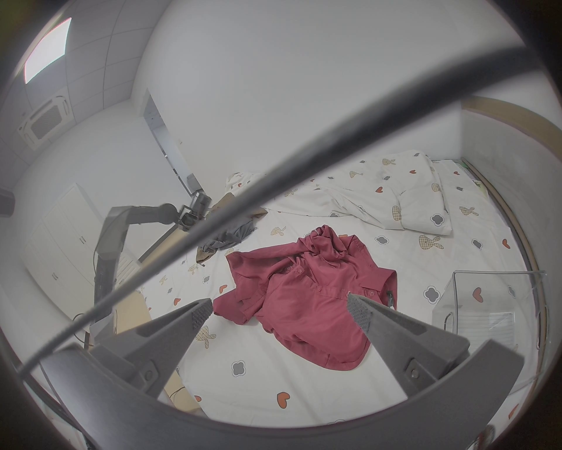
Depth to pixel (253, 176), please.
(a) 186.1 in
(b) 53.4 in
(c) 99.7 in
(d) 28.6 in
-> b
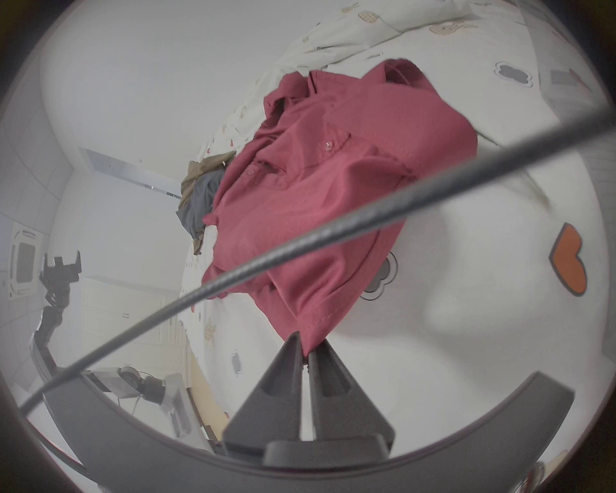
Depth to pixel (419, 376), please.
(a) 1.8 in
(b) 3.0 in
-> b
